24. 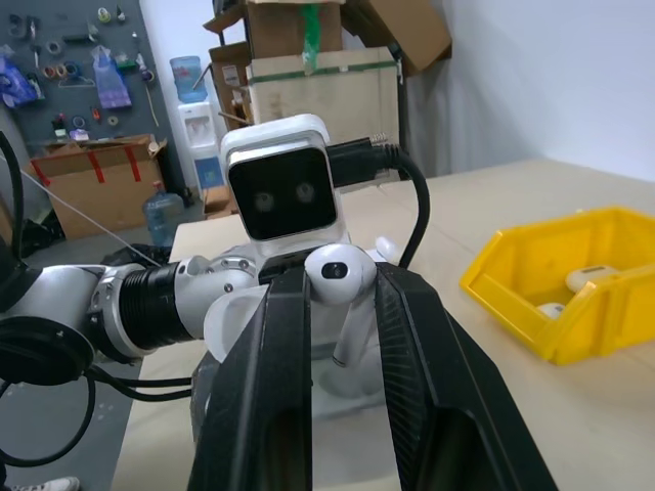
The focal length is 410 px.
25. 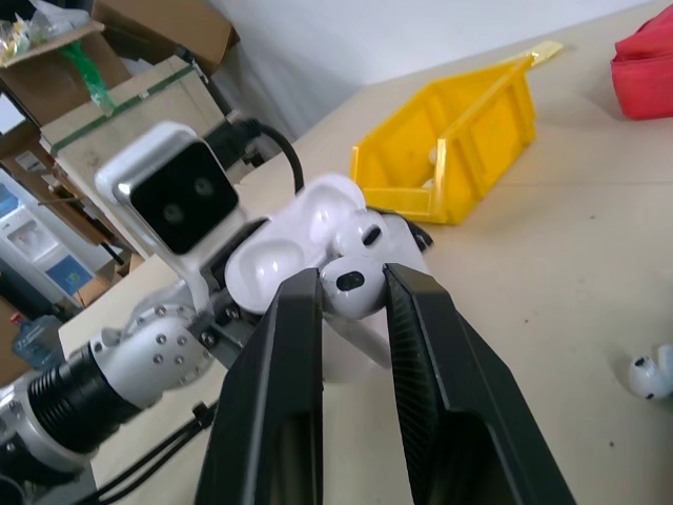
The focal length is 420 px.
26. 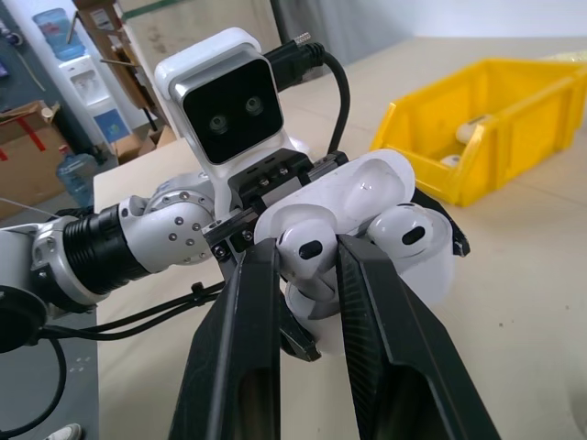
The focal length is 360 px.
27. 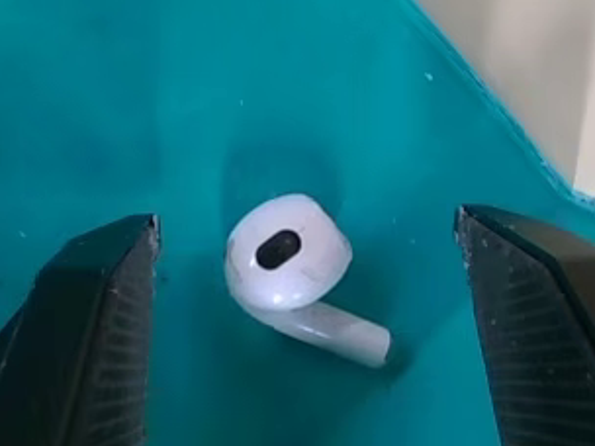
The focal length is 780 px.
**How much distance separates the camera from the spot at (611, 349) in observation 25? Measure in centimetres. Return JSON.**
{"value_cm": 22.0}

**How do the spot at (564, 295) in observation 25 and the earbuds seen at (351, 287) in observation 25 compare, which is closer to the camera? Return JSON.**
{"value": "earbuds seen at (351, 287) in observation 25"}

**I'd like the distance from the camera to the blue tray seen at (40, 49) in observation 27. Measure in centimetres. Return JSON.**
{"value_cm": 11.4}

